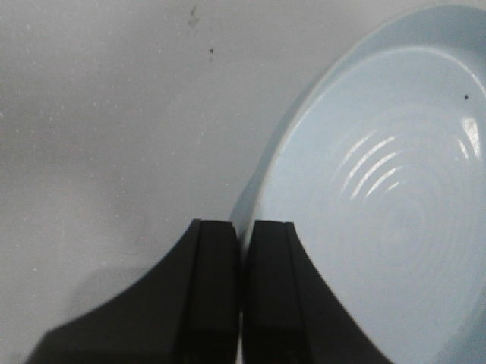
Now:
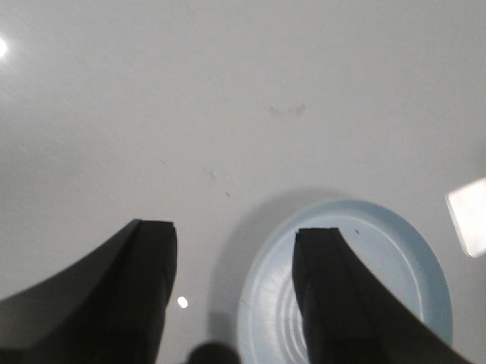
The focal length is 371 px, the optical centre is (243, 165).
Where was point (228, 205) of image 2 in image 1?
[215, 68]
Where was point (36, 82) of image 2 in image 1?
out of view
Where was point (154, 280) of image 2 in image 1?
on the gripper
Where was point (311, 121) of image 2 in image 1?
out of view
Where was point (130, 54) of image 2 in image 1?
out of view
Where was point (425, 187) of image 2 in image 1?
hidden
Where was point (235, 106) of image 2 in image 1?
out of view
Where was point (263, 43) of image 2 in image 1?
out of view
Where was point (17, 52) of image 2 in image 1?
out of view
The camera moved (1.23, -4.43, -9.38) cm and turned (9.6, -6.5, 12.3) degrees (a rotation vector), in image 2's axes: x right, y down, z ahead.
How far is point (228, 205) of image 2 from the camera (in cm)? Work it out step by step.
Match in image 1: (215, 68)
Lens distortion: small
With the camera's turn undone = (215, 68) rotated by (-9.6, 6.5, -12.3) degrees = (244, 136)
Disparity in y = 136 − 205 = -69 px
Pixels from centre = 136 − 165 = -29 px
Depth = (focal length × move down − pixels from centre × move ahead) / disparity = (371 × (-4.43) − (-29) × (-9.38)) / (-69) = (-1643.53 − 272.02) / (-69) = -1915.55 / (-69) = 27.8 cm
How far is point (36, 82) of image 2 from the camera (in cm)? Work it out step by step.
Match in image 1: out of view, so can't triangulate
Depth by eye ≈ 24.1 cm
